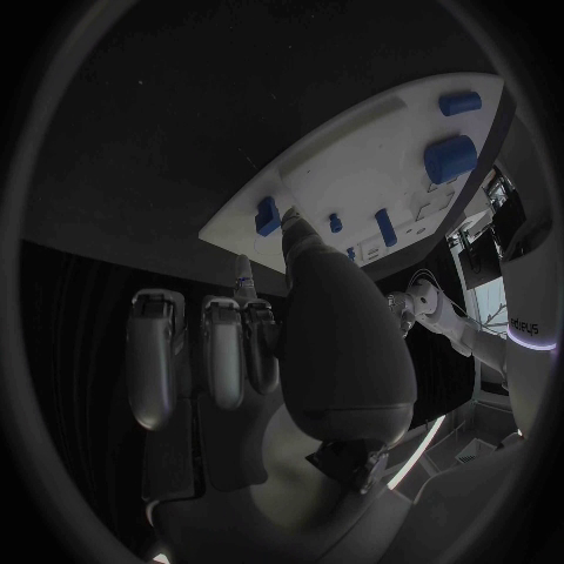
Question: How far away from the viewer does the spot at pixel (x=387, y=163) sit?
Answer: approx. 0.108 meters

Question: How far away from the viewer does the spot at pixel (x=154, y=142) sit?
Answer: approx. 0.076 meters

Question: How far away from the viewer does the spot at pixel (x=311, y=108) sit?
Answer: approx. 0.086 meters

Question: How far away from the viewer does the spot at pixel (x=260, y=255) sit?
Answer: approx. 0.242 meters

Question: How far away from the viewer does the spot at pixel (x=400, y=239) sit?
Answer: approx. 0.278 meters

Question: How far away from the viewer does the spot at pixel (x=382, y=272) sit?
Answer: approx. 0.559 meters

